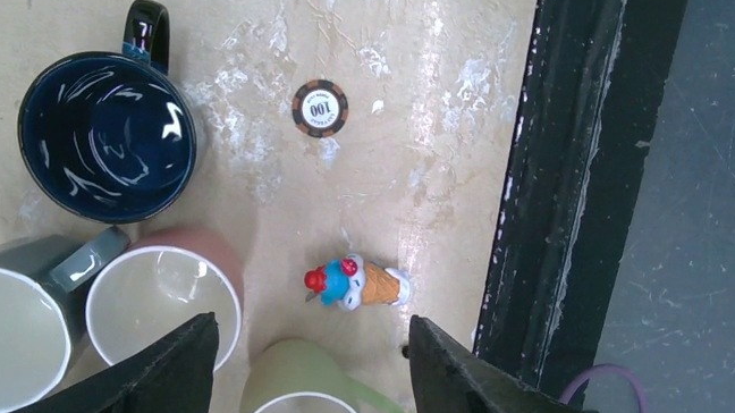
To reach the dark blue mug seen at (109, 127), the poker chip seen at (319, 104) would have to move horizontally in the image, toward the left.
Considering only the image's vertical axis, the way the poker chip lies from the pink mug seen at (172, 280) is up.
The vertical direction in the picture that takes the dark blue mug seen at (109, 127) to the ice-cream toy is down.
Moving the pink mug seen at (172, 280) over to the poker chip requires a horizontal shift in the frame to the right.
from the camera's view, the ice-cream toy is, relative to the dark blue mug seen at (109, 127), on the right.
